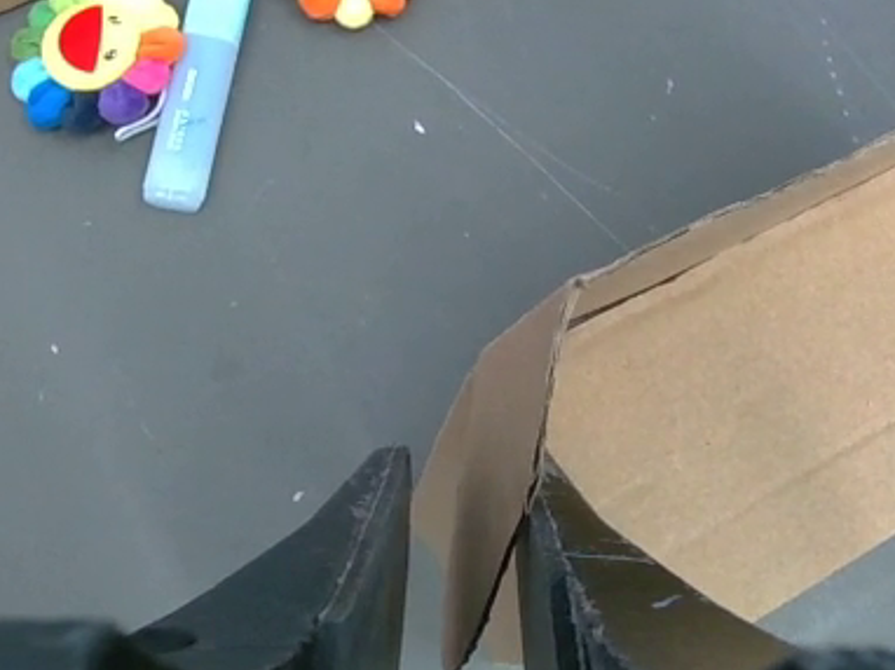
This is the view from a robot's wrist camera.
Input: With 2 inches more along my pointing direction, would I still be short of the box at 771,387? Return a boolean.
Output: false
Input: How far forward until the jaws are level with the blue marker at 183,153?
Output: about 8.0 inches
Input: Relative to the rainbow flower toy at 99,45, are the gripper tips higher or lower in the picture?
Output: lower
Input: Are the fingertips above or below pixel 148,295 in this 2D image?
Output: below
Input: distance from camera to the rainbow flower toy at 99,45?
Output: about 14.0 inches
